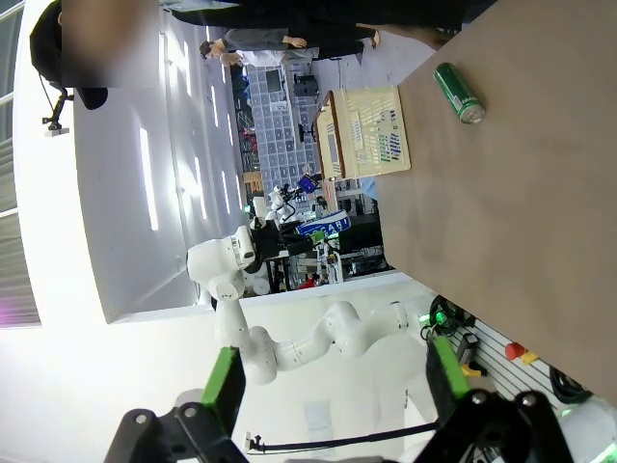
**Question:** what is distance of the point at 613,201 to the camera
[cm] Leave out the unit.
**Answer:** 29.2

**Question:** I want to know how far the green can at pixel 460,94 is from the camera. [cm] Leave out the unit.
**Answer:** 54.2

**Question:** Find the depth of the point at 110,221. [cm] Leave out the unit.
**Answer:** 240.0

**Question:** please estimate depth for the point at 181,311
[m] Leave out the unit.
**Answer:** 2.076

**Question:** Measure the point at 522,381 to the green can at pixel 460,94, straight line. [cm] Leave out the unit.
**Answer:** 65.7

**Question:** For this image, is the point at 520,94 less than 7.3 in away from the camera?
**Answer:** no

